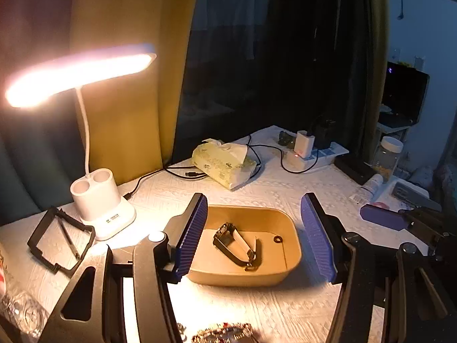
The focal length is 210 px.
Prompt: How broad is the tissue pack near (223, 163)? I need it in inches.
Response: Best guess: 3.5 in.

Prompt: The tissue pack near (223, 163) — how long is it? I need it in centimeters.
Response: Around 12.8 cm, longest side.

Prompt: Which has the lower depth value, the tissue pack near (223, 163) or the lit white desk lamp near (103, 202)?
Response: The lit white desk lamp is in front.

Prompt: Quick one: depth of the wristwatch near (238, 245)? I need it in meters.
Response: 0.286 m from the camera.

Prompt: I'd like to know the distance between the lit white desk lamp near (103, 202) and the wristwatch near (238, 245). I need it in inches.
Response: They're about 9.5 in apart.

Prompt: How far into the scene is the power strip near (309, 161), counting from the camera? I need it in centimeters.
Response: Roughly 50.6 cm from the viewpoint.

